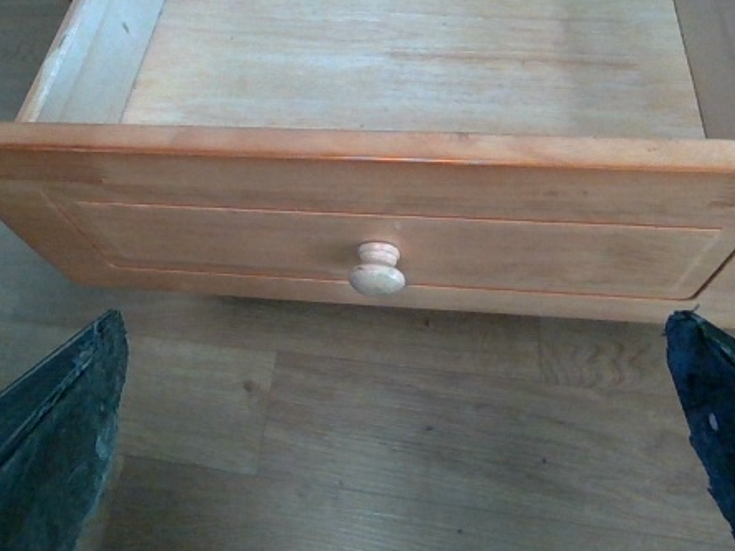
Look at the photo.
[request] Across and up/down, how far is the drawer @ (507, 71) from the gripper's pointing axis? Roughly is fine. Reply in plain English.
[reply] In gripper coordinates, pointing the fingers straight at the drawer @ (507, 71) calls for a shift of 10 cm to the right and 7 cm down.
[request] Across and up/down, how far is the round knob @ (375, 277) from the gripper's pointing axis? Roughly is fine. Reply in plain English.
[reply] Aligning the claw with the round knob @ (375, 277) in the gripper frame takes 1 cm to the right and 11 cm down.
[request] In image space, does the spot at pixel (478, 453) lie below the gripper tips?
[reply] Yep.
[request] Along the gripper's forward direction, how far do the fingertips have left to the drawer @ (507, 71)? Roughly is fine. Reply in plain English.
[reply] Depth-wise, along the approach, the drawer @ (507, 71) lies in front of the fingers by 29 cm.
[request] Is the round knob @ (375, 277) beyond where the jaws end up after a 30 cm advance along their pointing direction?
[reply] Nope.
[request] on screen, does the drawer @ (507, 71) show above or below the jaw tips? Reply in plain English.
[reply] In the picture, the drawer @ (507, 71) is above the jaw tips.
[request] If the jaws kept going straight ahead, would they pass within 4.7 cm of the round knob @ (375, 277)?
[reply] Nope.
